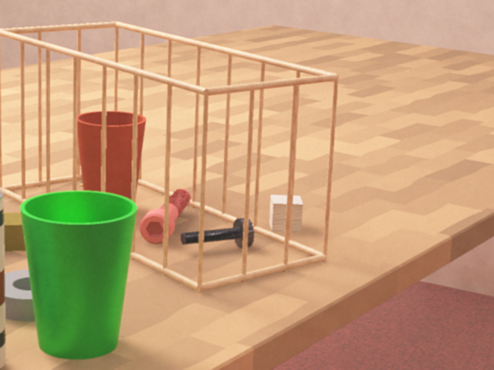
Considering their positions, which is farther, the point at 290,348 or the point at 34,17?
the point at 34,17

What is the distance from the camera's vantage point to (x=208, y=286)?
100.3 cm

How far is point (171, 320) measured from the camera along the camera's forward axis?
36.95 inches

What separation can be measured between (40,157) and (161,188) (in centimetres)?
13.8

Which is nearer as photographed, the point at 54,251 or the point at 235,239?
the point at 54,251

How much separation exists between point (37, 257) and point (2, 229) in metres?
0.042

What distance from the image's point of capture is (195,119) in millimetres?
1215

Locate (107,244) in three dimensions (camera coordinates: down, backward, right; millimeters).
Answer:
(43, -831, -100)

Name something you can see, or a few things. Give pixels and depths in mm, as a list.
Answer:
- bolt (222, 234): 1106 mm
- block (279, 213): 1168 mm

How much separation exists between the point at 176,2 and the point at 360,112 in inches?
80.97

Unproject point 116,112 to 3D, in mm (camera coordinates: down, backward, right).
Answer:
(-77, -1224, -138)

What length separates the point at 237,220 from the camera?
1119 millimetres

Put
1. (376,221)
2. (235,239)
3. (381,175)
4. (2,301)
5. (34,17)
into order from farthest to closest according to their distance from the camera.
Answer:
(34,17) > (381,175) > (376,221) > (235,239) > (2,301)

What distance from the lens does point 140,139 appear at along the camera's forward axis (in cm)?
118.6

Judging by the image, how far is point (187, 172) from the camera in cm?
138.0

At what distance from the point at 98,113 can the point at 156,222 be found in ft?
0.536

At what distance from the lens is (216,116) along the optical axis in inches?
66.42

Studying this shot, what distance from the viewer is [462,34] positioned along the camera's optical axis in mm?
3289
